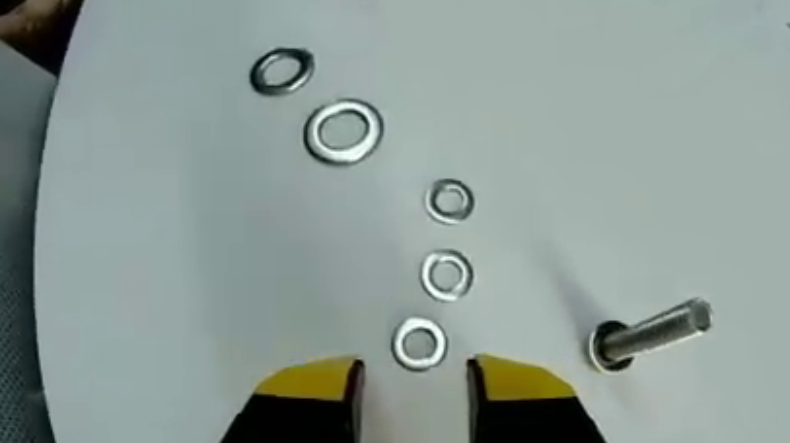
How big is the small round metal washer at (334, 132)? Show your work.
Real span ≈ 3.5 cm
Edges: (306, 132), (382, 132)
Span in the image = 382 - 306 = 76 px
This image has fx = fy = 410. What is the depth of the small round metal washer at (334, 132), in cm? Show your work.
Distance = focal length · real span / span in the image = 410 · 3.5 / 76 = 18.9 cm
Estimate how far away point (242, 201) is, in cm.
17.2
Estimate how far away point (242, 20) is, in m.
0.240
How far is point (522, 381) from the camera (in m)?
0.092
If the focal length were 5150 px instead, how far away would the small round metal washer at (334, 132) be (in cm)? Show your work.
Distance = focal length · real span / span in the image = 5150 · 3.5 / 76 = 237.2 cm
